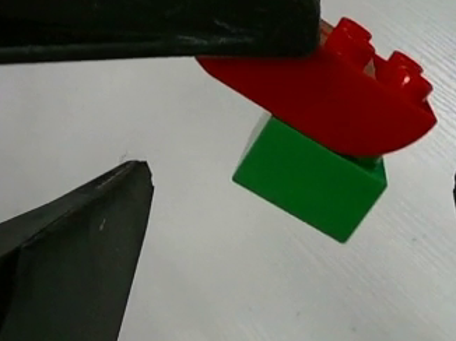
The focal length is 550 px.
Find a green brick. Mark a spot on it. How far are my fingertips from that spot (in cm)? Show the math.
Where the fingertips would meet: at (300, 174), depth ~ 14.9 cm
Green brick: at (330, 190), depth ~ 13.0 cm
Forward = object depth - fingertip depth = 13.0 - 14.9 = -1.9 cm
Right of the fingertips ~ 0.7 cm
Down from the fingertips ~ 0.1 cm
Total distance = sqrt(forward**2 + right**2 + down**2) = sqrt((-1.9)**2 + 0.7**2 + 0.1**2) = 2.0 cm
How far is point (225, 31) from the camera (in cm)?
11.2
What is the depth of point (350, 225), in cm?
13.2
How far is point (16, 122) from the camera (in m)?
0.535
